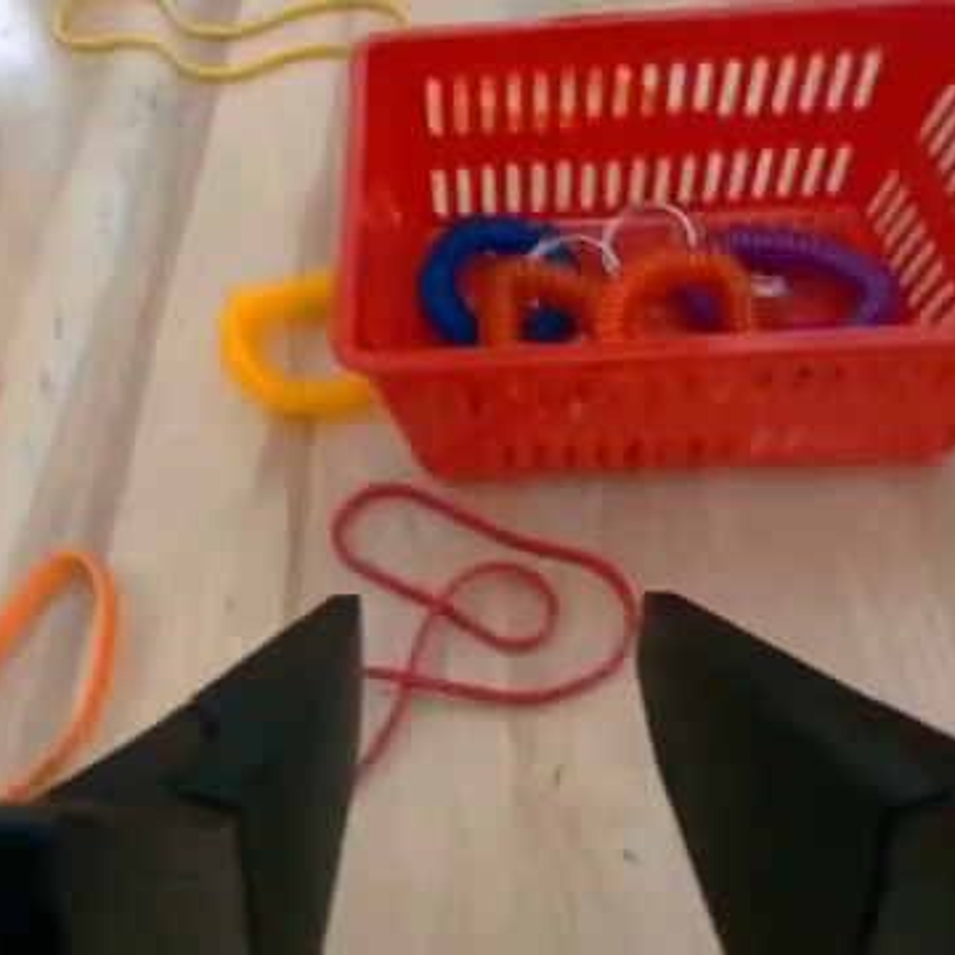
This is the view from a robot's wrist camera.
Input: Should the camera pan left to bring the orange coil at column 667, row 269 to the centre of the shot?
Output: no
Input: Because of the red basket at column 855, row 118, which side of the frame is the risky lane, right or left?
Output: right
